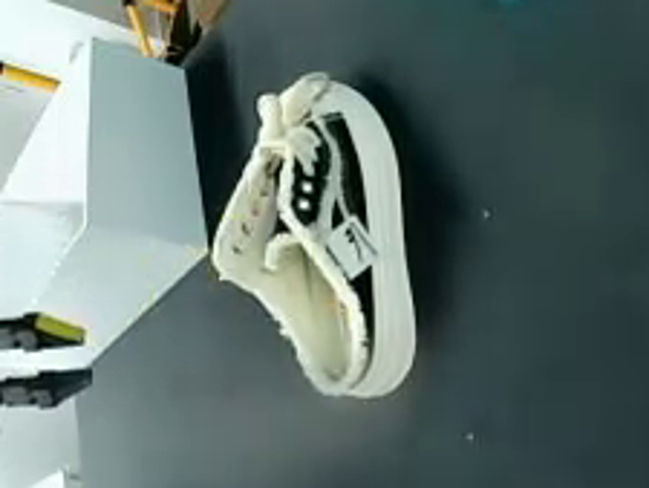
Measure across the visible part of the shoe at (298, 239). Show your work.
True size ~ 13.8 cm
Endpoints: (213, 249), (402, 229)
Apparent size = sqrt((402 - 213)**2 + (249 - 229)**2) = 190 px
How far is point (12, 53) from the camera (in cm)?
213.6
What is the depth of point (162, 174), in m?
0.65
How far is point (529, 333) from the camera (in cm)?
34.9
